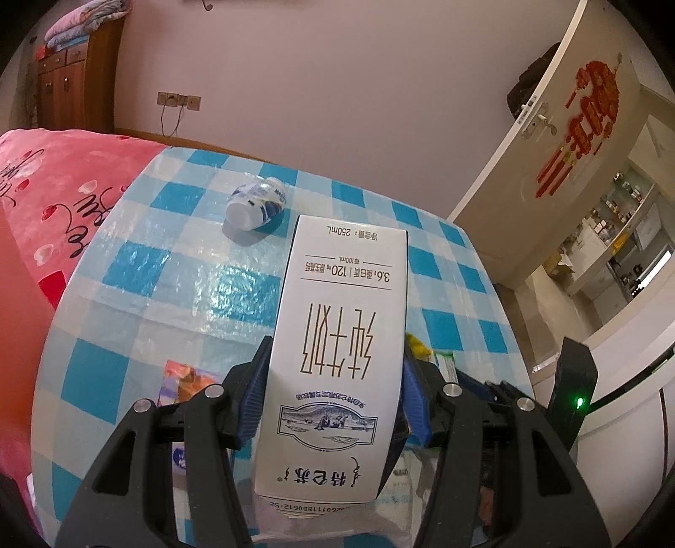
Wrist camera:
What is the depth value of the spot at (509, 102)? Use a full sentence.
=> Relative to the camera, the spot at (509, 102) sits at a depth of 81.4 centimeters.
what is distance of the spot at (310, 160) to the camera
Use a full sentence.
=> From where the picture was taken, the spot at (310, 160) is about 134.4 centimeters away.
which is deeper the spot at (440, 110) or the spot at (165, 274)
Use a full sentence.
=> Of the pair the spot at (440, 110) and the spot at (165, 274), the one farther out is the spot at (440, 110).
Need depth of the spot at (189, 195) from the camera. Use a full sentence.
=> The spot at (189, 195) is at a depth of 26.3 centimeters.
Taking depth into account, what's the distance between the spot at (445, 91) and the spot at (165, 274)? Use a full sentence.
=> The distance of the spot at (445, 91) from the spot at (165, 274) is about 135.8 centimeters.
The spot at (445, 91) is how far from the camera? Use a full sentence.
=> From the viewpoint of this photo, the spot at (445, 91) is 93.8 centimeters away.
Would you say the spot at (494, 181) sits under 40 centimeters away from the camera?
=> no
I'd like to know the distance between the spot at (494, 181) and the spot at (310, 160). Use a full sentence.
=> The actual distance between the spot at (494, 181) and the spot at (310, 160) is close to 96.1 centimeters.
